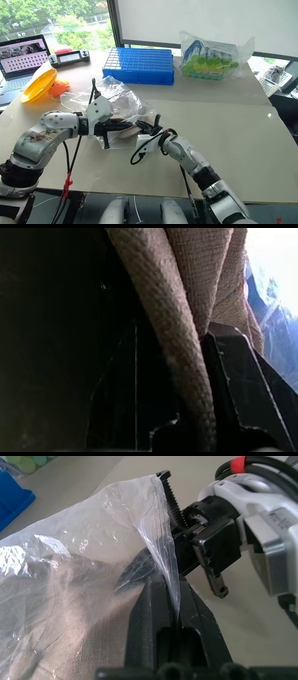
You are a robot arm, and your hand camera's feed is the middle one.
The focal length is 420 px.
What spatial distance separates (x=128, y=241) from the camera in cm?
6.3

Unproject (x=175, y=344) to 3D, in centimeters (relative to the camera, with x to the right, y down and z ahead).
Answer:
(0.4, 0.1, 6.7)

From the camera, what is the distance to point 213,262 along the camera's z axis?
0.08m

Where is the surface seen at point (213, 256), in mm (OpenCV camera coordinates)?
(13, -17, 82)

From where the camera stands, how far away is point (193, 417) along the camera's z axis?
0.217 feet

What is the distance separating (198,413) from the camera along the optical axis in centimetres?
6.6

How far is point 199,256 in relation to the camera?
80 millimetres

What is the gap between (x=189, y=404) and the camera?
0.07 meters

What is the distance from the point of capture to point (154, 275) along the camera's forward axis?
2.53 inches

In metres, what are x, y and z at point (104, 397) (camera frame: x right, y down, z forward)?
(-0.007, 0.009, 0.067)

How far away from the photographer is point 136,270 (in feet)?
0.21

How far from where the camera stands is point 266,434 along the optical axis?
0.203ft
